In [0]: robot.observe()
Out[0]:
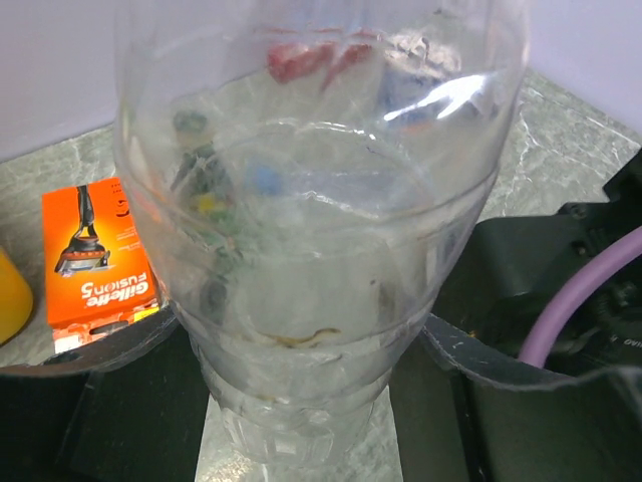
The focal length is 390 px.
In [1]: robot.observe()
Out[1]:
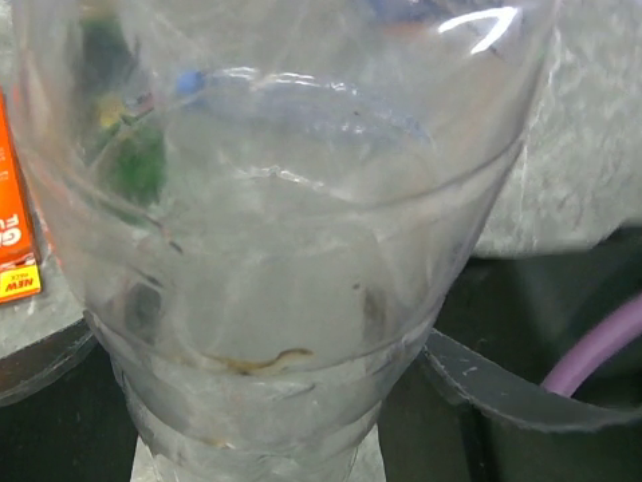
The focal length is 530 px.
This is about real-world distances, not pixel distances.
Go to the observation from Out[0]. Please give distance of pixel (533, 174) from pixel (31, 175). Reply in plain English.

approx 0.690 m

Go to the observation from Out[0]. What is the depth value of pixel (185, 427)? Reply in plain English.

Roughly 0.106 m.

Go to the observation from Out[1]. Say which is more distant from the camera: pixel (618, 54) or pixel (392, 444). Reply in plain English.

I think pixel (618, 54).

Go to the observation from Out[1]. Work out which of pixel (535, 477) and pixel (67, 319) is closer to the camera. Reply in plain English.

Pixel (535, 477) sits closer.

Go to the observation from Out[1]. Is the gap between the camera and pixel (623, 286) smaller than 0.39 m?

yep

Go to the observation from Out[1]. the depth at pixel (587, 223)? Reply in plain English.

Somewhere near 0.488 m.

